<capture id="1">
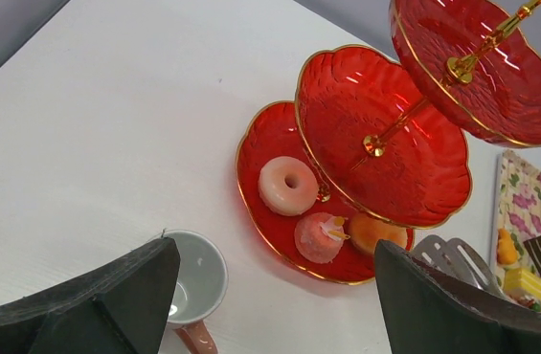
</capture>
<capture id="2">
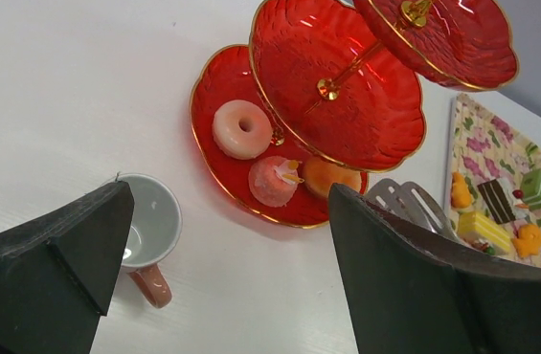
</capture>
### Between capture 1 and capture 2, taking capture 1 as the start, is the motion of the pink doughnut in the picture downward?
no

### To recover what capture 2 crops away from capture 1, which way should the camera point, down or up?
up

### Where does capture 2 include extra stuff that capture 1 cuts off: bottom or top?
bottom

